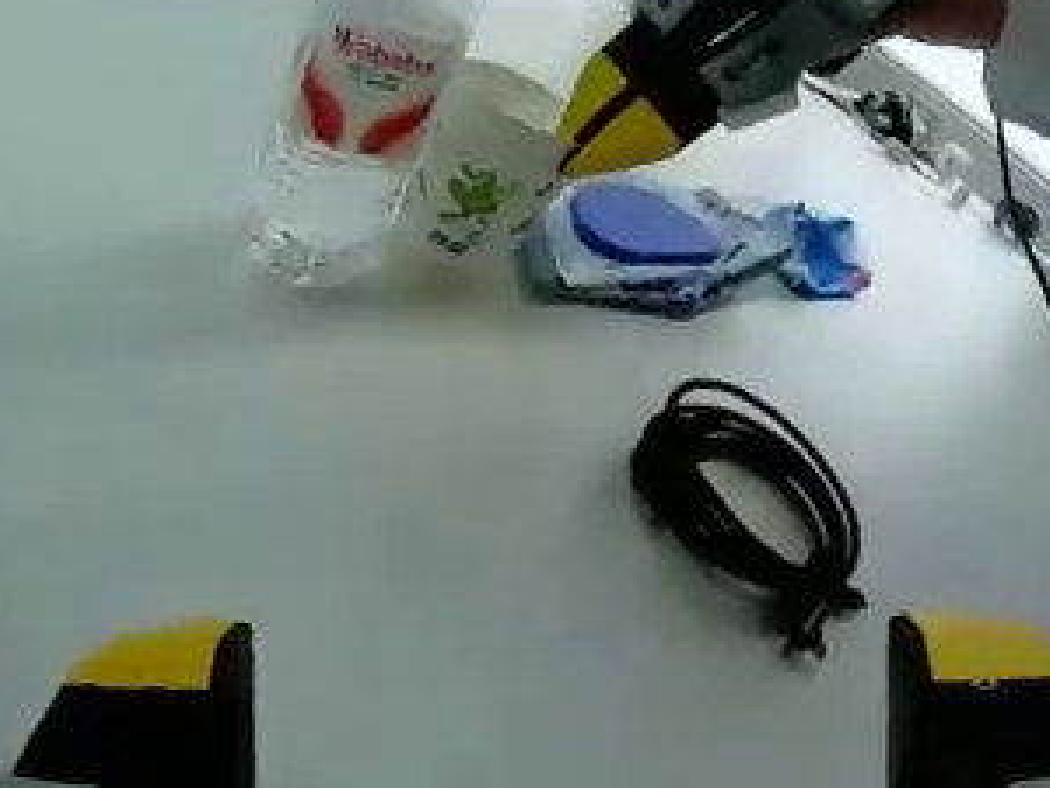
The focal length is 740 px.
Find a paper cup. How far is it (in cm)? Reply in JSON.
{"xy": [491, 155], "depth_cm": 28.2}
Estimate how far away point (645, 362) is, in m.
0.35
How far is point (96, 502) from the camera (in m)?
0.17
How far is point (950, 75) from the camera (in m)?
2.31
